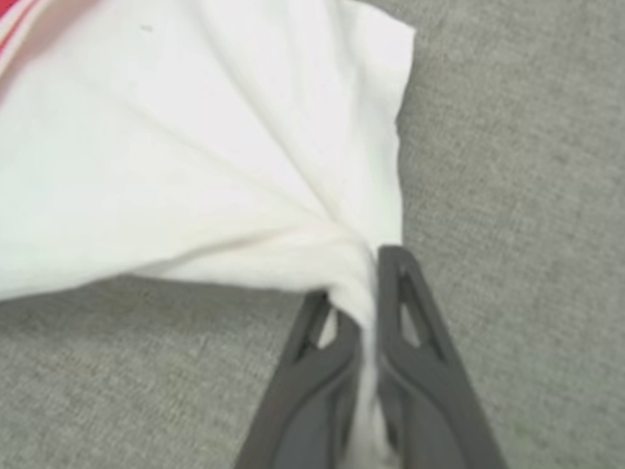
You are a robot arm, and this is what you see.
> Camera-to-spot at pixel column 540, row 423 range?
13.9 cm
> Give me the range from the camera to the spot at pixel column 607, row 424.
13.8 cm
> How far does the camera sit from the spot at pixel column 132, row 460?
13.8 cm
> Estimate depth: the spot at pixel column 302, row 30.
15.2 cm
